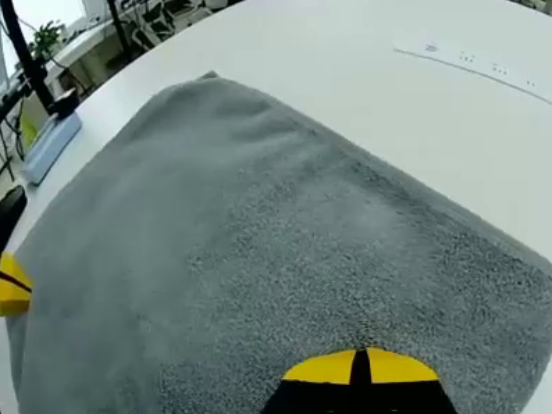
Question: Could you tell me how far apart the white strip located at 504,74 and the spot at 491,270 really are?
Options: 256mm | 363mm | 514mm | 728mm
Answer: 256mm

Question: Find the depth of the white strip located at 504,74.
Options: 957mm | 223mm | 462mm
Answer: 223mm

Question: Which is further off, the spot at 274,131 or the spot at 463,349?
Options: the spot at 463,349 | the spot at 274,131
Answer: the spot at 274,131

